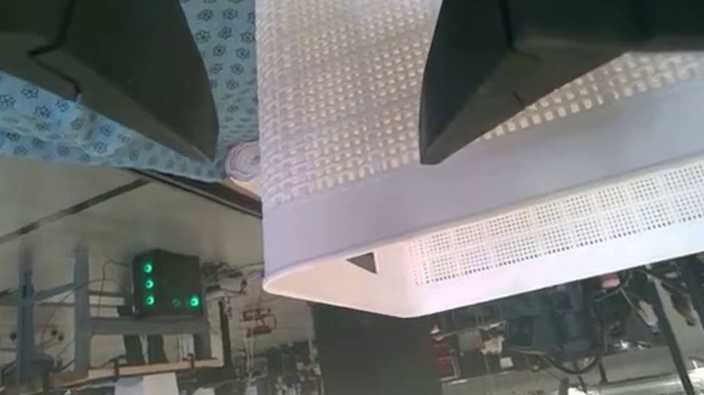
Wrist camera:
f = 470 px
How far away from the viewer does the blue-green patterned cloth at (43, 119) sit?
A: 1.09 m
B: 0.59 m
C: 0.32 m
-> C
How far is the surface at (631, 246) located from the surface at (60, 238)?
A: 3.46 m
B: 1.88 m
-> A
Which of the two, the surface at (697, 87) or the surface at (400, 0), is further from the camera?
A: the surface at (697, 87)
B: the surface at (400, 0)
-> B
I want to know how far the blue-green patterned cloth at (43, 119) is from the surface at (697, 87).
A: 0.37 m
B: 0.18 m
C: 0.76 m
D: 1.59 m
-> A
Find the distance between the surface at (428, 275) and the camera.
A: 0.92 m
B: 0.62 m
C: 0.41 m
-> C
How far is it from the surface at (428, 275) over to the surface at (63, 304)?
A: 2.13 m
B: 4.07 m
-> B
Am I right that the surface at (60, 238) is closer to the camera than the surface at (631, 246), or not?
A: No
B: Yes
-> A
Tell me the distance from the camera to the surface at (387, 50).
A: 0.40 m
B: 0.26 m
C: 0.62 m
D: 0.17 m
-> D
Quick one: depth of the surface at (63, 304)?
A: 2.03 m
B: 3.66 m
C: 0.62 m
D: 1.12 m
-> B
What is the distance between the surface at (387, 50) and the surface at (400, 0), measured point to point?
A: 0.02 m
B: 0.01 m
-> A
